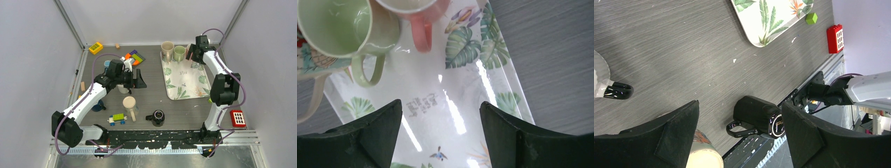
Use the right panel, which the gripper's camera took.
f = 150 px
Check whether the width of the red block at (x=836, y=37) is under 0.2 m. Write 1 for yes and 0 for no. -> 1
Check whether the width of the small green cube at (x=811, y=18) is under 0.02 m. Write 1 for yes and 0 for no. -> 0
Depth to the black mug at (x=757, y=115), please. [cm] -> 31.6 cm
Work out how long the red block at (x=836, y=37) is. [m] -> 0.110 m
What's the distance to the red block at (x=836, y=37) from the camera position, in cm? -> 57.5 cm
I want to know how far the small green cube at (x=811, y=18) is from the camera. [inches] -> 19.1 in
